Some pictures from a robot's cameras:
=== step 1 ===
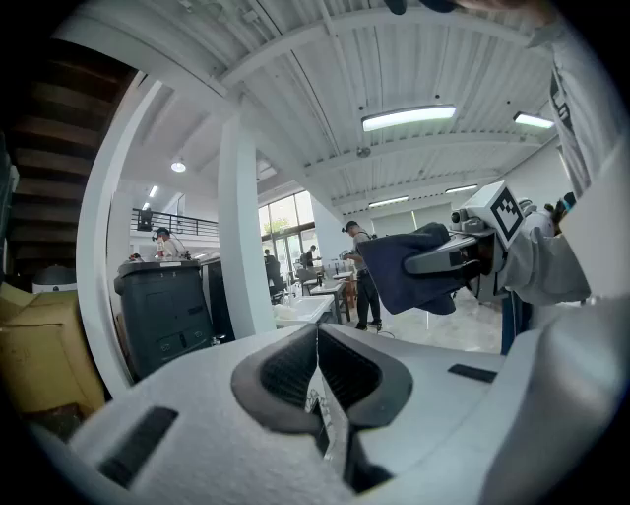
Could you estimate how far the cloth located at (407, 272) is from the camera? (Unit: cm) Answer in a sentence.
In this image, the depth of the cloth located at (407, 272) is roughly 19 centimeters.

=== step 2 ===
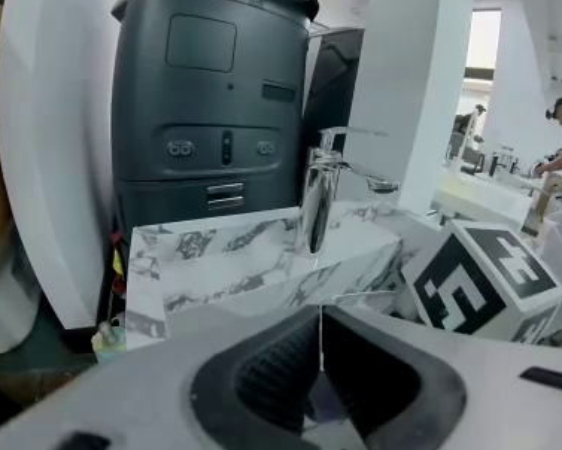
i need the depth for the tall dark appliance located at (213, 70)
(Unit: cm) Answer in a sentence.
The tall dark appliance located at (213, 70) sits 45 centimeters from the camera.

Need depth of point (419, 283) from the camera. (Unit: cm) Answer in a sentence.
Relative to the camera, point (419, 283) sits at a depth of 13 centimeters.

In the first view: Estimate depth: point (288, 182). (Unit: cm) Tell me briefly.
The distance from the camera to point (288, 182) is 513 centimeters.

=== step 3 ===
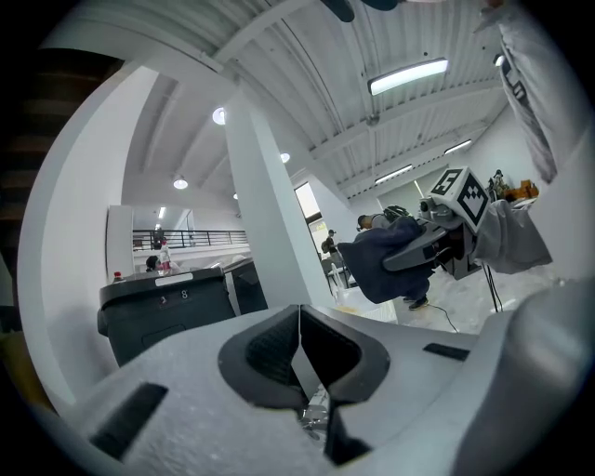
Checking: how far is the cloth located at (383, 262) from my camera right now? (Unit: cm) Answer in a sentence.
Relative to the camera, the cloth located at (383, 262) sits at a depth of 19 centimeters.

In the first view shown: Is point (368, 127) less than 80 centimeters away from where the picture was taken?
Nope.

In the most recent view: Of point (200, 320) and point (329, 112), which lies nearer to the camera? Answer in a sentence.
Of point (200, 320) and point (329, 112), nearest the camera position is point (200, 320).

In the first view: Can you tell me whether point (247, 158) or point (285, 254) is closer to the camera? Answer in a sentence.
Checking point (247, 158) against point (285, 254), the one with less depth is point (247, 158).

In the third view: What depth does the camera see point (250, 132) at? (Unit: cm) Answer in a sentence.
From where the picture was taken, point (250, 132) is about 65 centimeters away.

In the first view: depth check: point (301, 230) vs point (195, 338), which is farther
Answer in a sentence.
Ranking point (301, 230) and point (195, 338) by depth, the farther comes out as point (301, 230).

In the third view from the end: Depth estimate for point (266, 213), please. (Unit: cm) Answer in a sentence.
From where the picture was taken, point (266, 213) is about 552 centimeters away.

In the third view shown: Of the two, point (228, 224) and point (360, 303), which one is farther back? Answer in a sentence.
Of point (228, 224) and point (360, 303), the one with the larger depth is point (228, 224).

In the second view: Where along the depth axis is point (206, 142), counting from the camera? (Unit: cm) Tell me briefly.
Judging by eye, point (206, 142) is 53 centimeters from the camera.

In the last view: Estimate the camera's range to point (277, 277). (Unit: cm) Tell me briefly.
Measured from the camera, point (277, 277) is 57 centimeters away.

